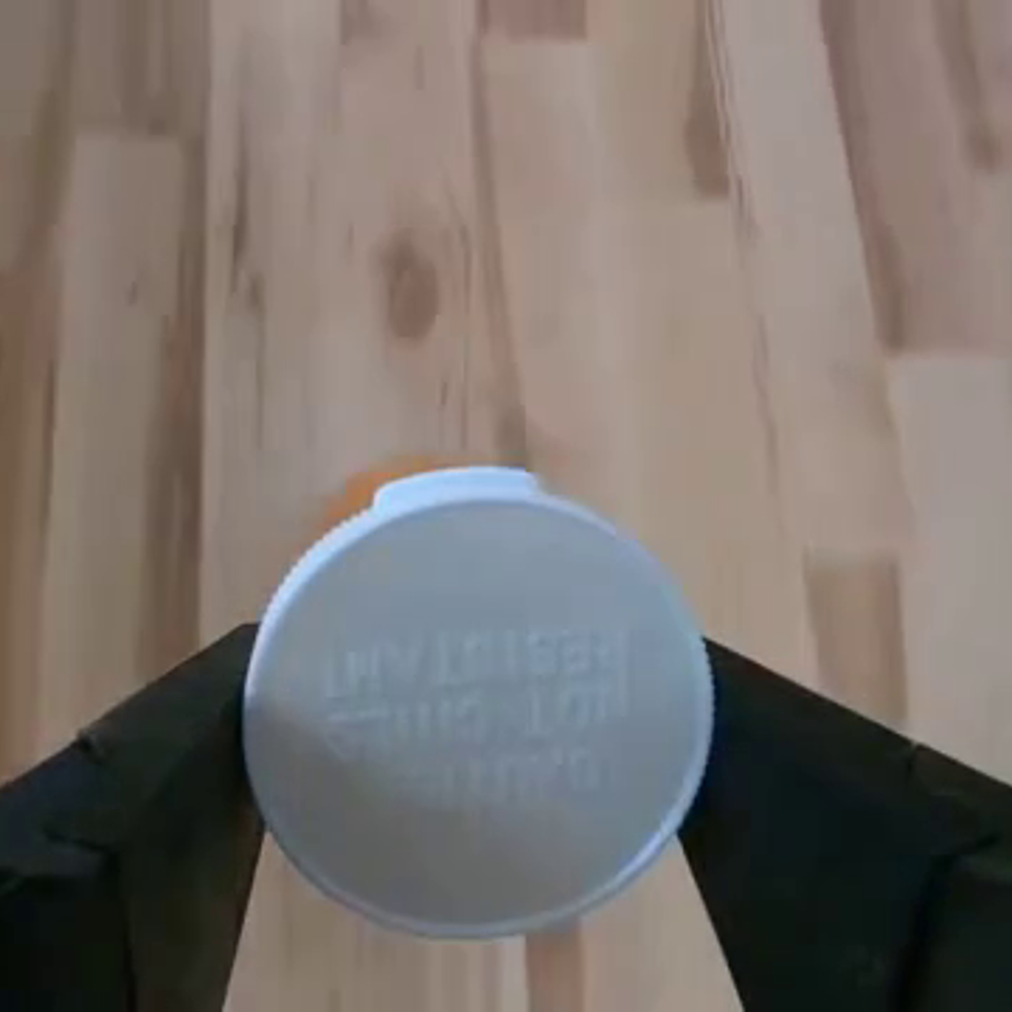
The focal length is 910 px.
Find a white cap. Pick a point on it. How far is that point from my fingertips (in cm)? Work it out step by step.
Where the fingertips would meet: at (481, 673), depth: about 11.0 cm
White cap: at (482, 692), depth: about 8.5 cm
Forward = object depth - fingertip depth = 8.5 - 11.0 = -2.5 cm
Right of the fingertips: about -0.2 cm
Down from the fingertips: about -0.2 cm
Distance = sqrt(forward^2 + right^2 + down^2) = sqrt((-2.5)^2 + (-0.2)^2 + (-0.2)^2) = 2.5 cm
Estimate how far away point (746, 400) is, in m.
0.30
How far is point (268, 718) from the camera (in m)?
0.09
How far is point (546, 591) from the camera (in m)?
0.09
